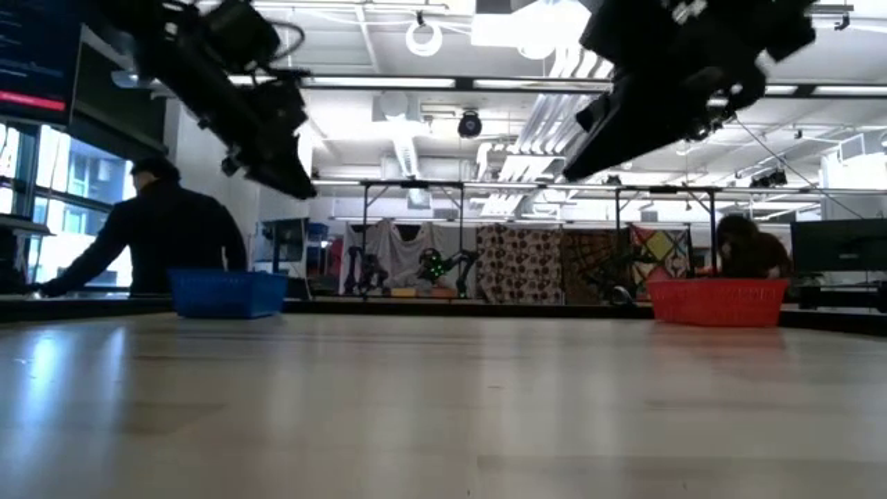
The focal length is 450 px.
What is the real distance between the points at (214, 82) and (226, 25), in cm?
6.7
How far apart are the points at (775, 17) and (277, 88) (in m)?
0.482
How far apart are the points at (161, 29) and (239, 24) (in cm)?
7.7
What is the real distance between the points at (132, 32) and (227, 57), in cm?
8.9
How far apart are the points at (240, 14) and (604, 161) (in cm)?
43.3
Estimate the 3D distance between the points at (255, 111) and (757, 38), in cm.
48.0
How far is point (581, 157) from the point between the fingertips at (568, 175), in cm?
1.6
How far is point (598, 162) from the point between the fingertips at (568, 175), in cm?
2.2
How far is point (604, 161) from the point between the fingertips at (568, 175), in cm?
2.7
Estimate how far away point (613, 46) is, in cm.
34.8
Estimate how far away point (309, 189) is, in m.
0.559
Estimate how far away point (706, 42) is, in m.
0.253
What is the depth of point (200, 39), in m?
0.489
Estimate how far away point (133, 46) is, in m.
0.465
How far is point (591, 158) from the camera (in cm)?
33.5
